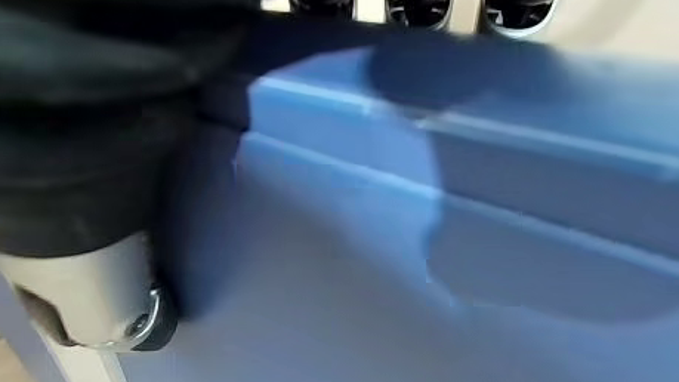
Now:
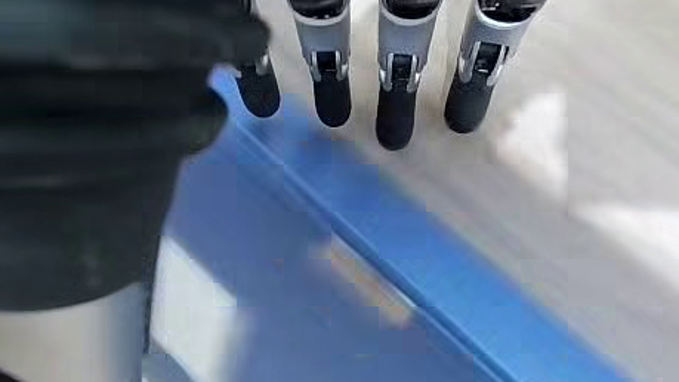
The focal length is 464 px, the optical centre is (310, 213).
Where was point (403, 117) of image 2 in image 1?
moved
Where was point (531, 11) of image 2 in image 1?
on the gripper
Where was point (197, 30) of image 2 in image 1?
on the gripper
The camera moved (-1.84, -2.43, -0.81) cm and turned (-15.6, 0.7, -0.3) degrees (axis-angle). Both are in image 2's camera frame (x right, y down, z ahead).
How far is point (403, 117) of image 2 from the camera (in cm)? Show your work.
Match in image 1: it moved, so can't triangulate
Estimated depth ≈ 16.5 cm
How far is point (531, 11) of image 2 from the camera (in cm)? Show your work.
Match in image 1: it moves with the camera, so can't triangulate
Estimated depth ≈ 11.6 cm
